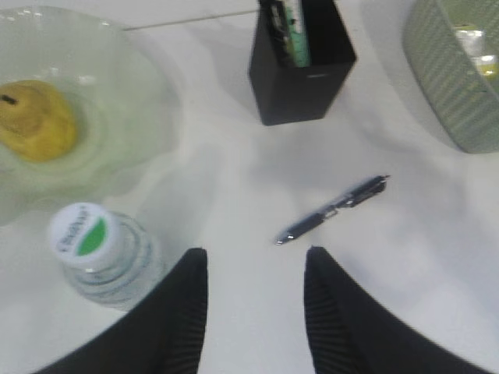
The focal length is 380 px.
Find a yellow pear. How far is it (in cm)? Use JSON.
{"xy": [35, 121], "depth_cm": 32.0}
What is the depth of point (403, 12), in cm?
51.8
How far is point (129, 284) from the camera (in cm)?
23.2
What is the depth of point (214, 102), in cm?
42.6
